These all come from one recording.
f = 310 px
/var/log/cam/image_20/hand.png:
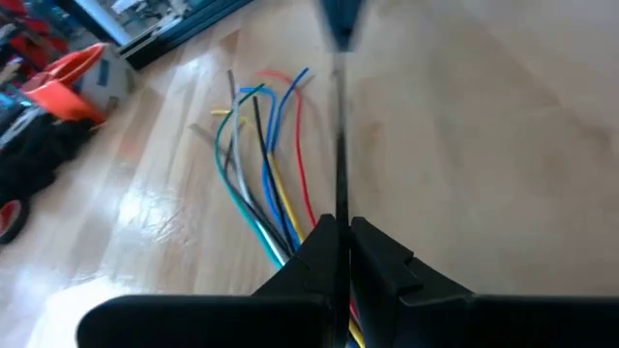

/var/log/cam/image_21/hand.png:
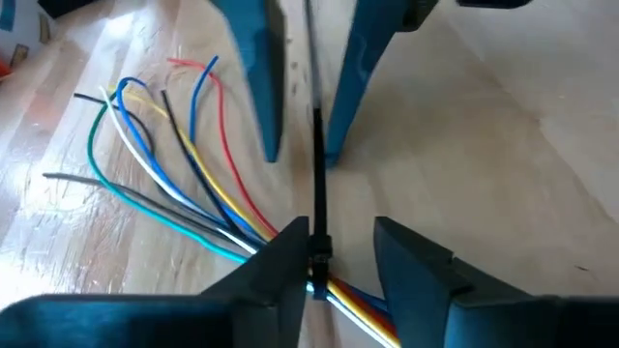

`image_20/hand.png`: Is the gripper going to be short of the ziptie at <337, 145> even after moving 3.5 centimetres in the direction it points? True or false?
True
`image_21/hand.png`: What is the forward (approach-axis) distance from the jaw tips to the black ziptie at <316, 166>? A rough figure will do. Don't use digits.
Three centimetres
